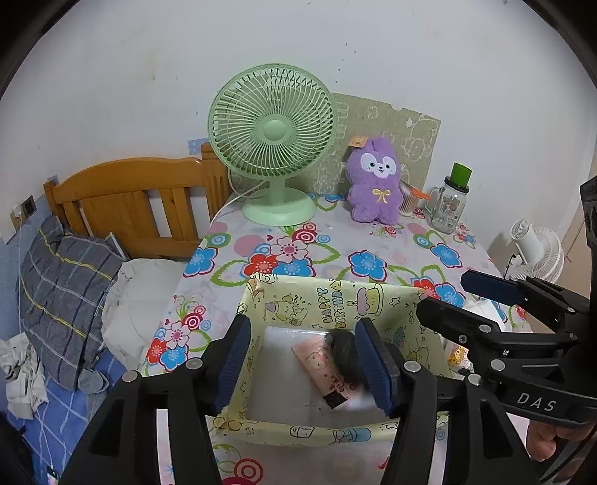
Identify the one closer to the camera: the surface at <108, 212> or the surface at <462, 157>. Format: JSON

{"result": "surface at <462, 157>"}

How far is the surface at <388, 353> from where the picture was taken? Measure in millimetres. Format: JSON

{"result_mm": 81}

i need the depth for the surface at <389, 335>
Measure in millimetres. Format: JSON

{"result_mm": 278}

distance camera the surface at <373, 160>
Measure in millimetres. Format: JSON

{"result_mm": 482}

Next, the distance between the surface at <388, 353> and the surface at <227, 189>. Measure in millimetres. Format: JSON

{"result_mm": 597}

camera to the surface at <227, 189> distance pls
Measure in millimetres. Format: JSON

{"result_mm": 580}

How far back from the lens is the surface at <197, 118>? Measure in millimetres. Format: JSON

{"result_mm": 472}

